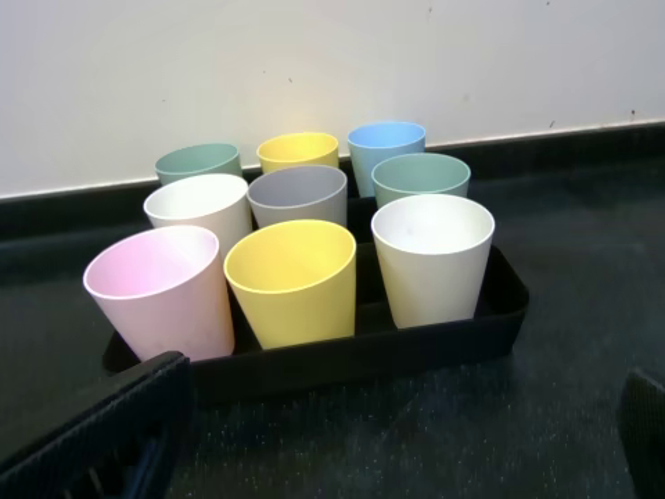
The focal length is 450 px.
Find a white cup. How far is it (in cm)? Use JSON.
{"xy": [434, 228], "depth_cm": 31.1}
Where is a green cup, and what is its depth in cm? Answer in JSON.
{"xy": [424, 172], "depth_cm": 37.2}
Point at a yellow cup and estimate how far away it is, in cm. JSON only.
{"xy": [288, 268], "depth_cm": 28.7}
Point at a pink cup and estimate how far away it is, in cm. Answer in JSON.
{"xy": [153, 277], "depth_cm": 28.2}
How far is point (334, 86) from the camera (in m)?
0.456
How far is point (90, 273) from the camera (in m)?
0.248
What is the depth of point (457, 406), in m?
0.265
